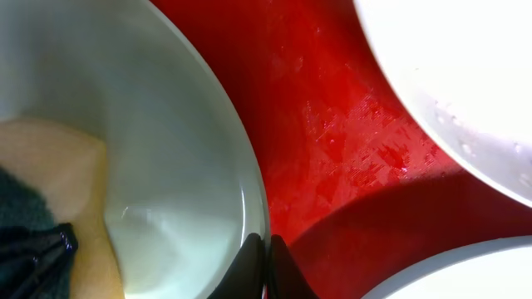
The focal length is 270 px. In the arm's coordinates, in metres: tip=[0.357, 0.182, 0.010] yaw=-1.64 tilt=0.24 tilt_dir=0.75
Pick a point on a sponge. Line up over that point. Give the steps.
Sponge: at (52, 156)
Where the gripper would land: (269, 226)
Error right in the picture ≈ -0.091 m
Error up in the picture ≈ 0.026 m
Picture right, in the arm's axes = (cos(yaw), sin(yaw)) = (cos(-1.64), sin(-1.64)) = (-0.069, -0.998)
Picture up, in the arm's axes = (-sin(yaw), cos(yaw)) = (0.998, -0.069)
Move = error right · picture right + error up · picture up = -0.091 · (-0.069, -0.998) + 0.026 · (0.998, -0.069) = (0.032, 0.089) m
Target = tip + move = (0.357, 0.182) + (0.032, 0.089) = (0.389, 0.271) m
Distance to move = √(0.032² + 0.089²) = 0.095 m
Lined up before the move (within 0.02 m)? 0.095 ≥ 0.02, so no
